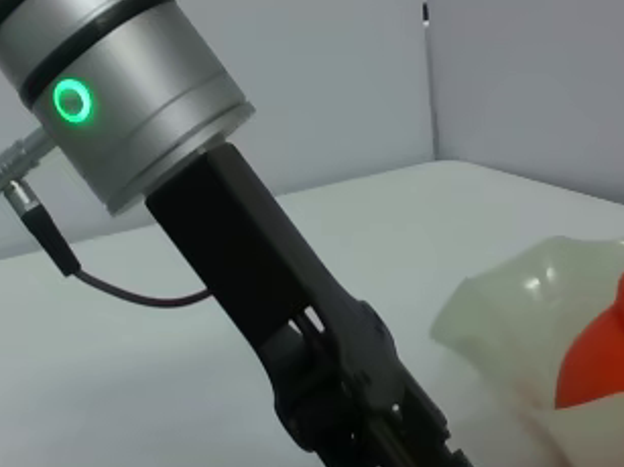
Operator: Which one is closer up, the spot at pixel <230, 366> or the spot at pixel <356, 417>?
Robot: The spot at pixel <356, 417>
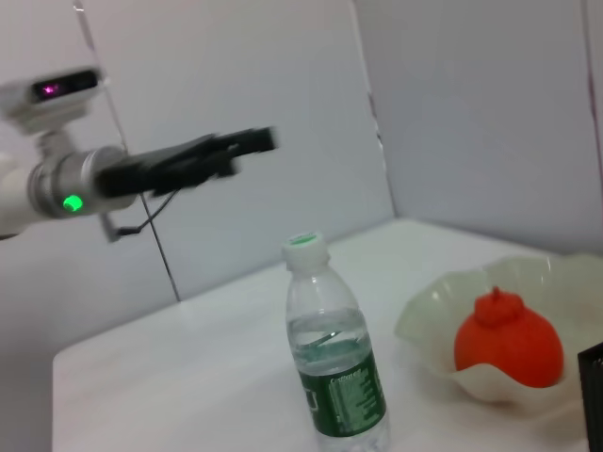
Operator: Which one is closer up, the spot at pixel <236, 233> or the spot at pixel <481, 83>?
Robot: The spot at pixel <481, 83>
